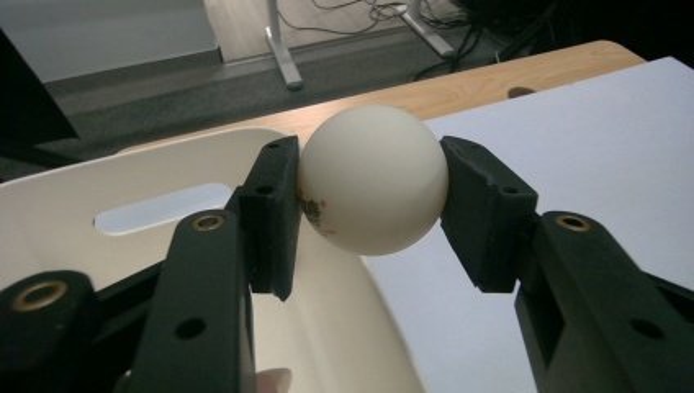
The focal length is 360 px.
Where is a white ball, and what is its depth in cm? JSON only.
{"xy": [372, 162], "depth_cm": 9.9}
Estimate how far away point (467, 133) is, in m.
0.428
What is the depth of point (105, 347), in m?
0.063
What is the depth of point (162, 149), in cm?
19.7
